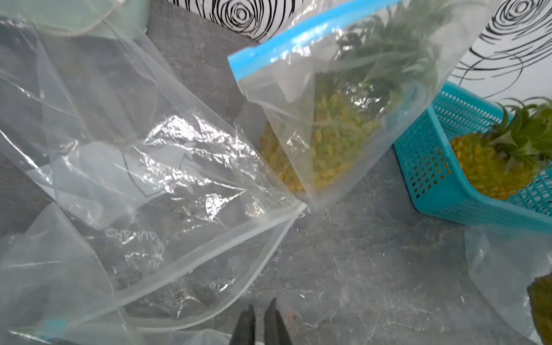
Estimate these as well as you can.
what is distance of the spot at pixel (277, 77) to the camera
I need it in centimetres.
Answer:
About 16.5 centimetres.
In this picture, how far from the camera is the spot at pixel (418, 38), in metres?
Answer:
About 0.186 metres.
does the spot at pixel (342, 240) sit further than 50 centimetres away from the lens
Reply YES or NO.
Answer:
NO.
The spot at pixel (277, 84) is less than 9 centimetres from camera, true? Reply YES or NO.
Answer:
NO.
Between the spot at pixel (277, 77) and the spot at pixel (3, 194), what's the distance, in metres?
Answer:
About 0.251 metres.
